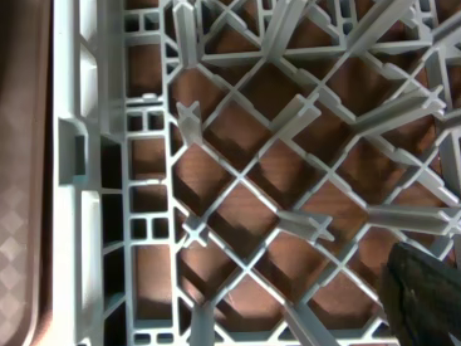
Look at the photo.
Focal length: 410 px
What side-to-side motion aligns the claw with the grey rack near (279, 96)?
A) right by 6.8 cm
B) left by 6.8 cm
Answer:
A
Along the gripper's pointing direction, how far is the fingertip plane from the grey rack near (279, 96)?
A) 39.5 cm
B) 85.7 cm
C) 185.6 cm
D) 18.2 cm
Answer:
D
